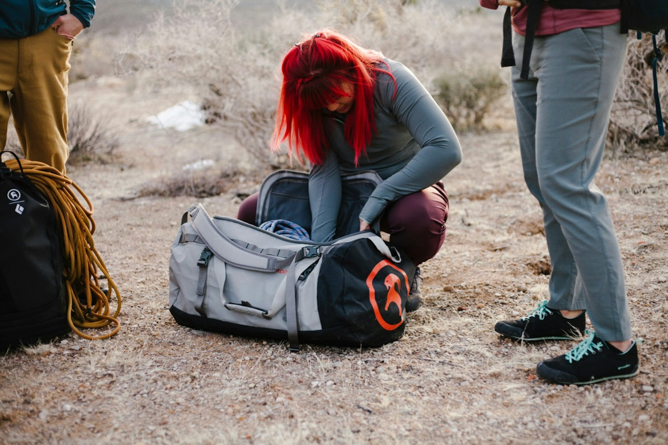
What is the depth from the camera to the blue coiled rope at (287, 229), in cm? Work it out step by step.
Opposite edges: (260, 225), (311, 240)
True size parallel to the image plane ≈ 22.7 cm
Size in pixels = √((311 − 260)² + (240 − 225)²) = 53 px
Focal length ≈ 550 px
Depth = focal length × true size ÷ size in pixels = 550 × 22.7 ÷ 53 = 235.6 cm
